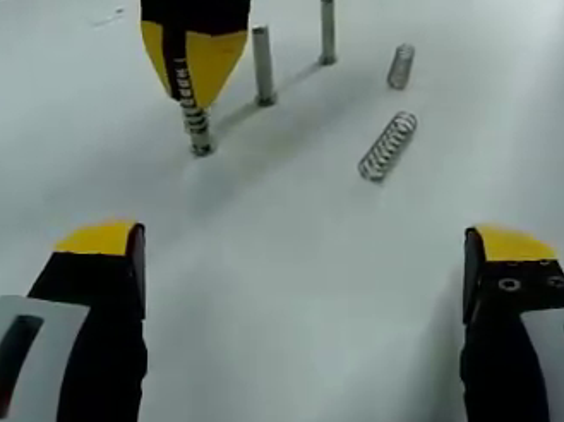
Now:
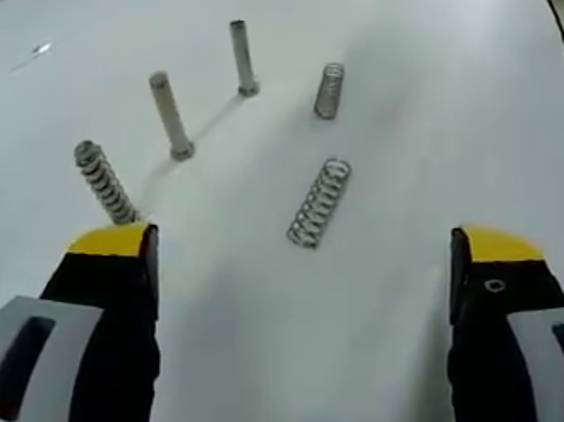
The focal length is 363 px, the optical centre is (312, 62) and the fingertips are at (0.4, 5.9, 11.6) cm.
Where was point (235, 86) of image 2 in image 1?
[317, 54]
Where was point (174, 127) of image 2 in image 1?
[264, 73]
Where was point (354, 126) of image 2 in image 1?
[421, 96]
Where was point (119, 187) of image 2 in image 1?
[208, 118]
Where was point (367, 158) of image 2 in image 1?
[431, 121]
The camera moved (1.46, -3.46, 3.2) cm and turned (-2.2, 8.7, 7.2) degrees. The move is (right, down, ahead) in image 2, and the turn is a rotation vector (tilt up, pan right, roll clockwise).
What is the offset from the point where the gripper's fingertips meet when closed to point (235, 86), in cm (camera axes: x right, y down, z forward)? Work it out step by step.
Same point in image 1: (317, 54)
Lens distortion: small
Without the rotation = (317, 54) rotated by (2.2, -8.7, -7.2) degrees = (260, 43)
Disparity in y = 43 - 86 = -43 px
Pixels from centre = 43 - 62 = -19 px
Depth = (focal length × move down - pixels from centre × move ahead) / disparity = (363 × (-3.46) - (-19) × 3.2) / (-43) = (-1255.98 - (-60.8)) / (-43) = -1195.18 / (-43) = 27.8 cm
Right of the camera = (x - centre x) × depth / focal length = (235 - 312) × 27.8 / 363 = -5.9 cm
Down from the camera = (y - centre y) × depth / focal length = (86 - 62) × 27.8 / 363 = 1.8 cm
From the fingertips = (right, down, depth) - fingertips = (-5.9, 1.8, 27.8) - (0.4, 5.9, 11.6) = (-6.3, -4.1, 16.2) cm
Is that point where the fingertips would close? no
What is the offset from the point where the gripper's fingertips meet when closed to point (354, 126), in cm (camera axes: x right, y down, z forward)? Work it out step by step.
Same point in image 1: (421, 96)
Lens distortion: small
Without the rotation = (421, 96) rotated by (2.2, -8.7, -7.2) degrees = (365, 71)
Disparity in y = 71 - 126 = -55 px
Pixels from centre = 71 - 62 = 9 px
Depth = (focal length × move down - pixels from centre × move ahead) / disparity = (363 × (-3.46) - 9 × 3.2) / (-55) = (-1255.98 - 28.8) / (-55) = -1284.78 / (-55) = 23.4 cm
Right of the camera = (x - centre x) × depth / focal length = (354 - 312) × 23.4 / 363 = 2.7 cm
Down from the camera = (y - centre y) × depth / focal length = (126 - 62) × 23.4 / 363 = 4.1 cm
From the fingertips = (right, down, depth) - fingertips = (2.7, 4.1, 23.4) - (0.4, 5.9, 11.6) = (2.3, -1.8, 11.8) cm
Is that point where the fingertips would close? no
